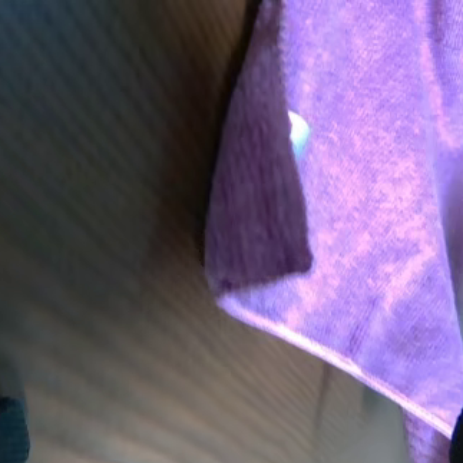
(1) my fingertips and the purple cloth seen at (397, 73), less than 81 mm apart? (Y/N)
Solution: N.
